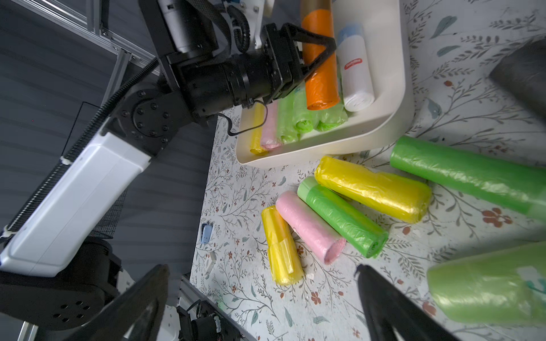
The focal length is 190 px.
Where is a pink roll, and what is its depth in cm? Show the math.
Pixel: (325, 242)
Edges: (299, 236), (318, 215)
Apparent size = √((318 - 299)² + (236 - 215)²) = 28 px
Physical size ≈ 4.5 cm
Distance from the camera = focal length · physical size / apparent size = 190 · 4.5 / 28 = 30.5 cm
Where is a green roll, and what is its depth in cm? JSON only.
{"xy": [457, 166], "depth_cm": 20.3}
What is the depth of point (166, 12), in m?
0.183
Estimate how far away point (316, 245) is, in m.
0.292
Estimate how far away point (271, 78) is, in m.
0.239
